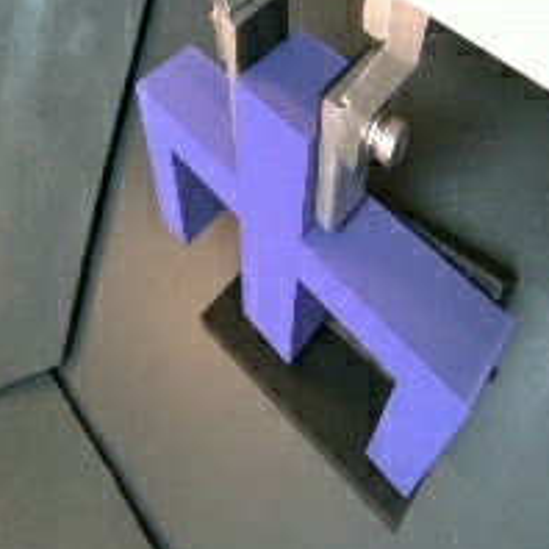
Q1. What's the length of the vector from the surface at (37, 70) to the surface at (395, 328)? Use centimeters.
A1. 29.0 cm

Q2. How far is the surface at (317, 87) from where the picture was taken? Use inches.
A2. 5.1 in

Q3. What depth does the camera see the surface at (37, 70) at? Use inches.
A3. 11.8 in

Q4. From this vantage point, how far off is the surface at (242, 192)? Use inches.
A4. 6.2 in

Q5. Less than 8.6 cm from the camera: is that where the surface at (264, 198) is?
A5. no

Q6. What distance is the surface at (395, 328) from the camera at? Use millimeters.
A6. 132 mm

